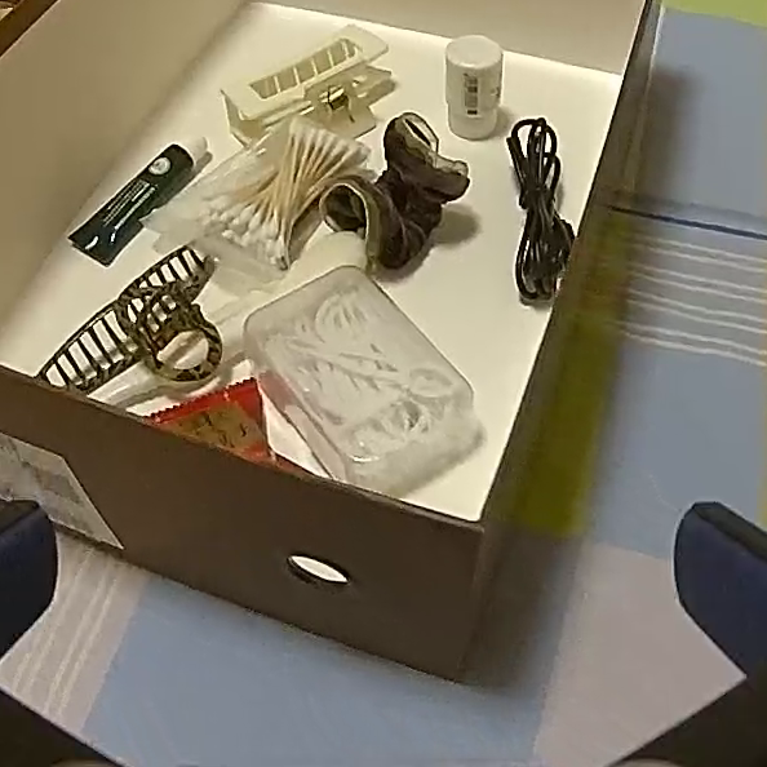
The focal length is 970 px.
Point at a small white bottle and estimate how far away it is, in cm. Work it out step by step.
Pixel: (474, 63)
Edge pixels: (473, 35), (473, 138)
Size in the image = 138 - 35 = 103 px
Real size ≈ 5.1 cm
Distance = focal length · real size / size in the image = 970 · 5.1 / 103 = 48.0 cm
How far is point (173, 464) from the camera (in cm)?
25.1
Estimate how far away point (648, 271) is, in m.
0.42
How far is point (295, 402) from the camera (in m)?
0.36
